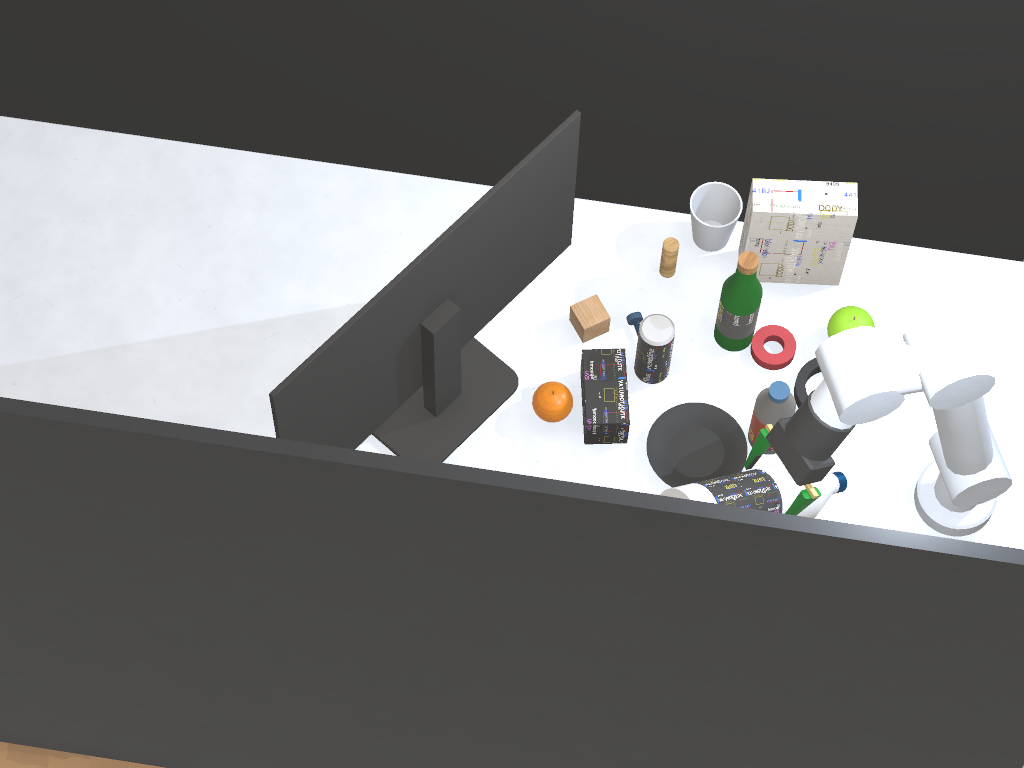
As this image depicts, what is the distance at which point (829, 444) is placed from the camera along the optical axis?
3276 mm

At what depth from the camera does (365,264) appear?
3807mm

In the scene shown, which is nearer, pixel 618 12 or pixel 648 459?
pixel 648 459

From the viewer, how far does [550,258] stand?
3.703 m

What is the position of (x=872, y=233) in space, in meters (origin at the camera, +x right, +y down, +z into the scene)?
(0.635, -0.265, 4.358)

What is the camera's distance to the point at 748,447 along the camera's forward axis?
367.9 centimetres

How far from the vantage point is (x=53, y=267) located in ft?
12.456

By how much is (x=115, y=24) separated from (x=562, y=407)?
108.8 centimetres

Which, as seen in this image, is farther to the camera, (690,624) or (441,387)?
(441,387)

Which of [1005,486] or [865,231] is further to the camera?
[865,231]

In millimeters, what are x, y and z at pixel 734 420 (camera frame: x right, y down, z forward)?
(331, 54, 3679)

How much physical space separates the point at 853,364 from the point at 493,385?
2.286ft

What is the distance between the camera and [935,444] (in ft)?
11.554

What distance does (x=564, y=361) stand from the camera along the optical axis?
373.8cm

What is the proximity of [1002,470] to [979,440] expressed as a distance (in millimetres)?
135

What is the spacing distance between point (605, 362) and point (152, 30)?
104.2 cm

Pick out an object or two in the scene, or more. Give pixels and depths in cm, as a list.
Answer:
- monitor [433,321]: 344.9 cm

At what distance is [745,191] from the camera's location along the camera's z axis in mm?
4299
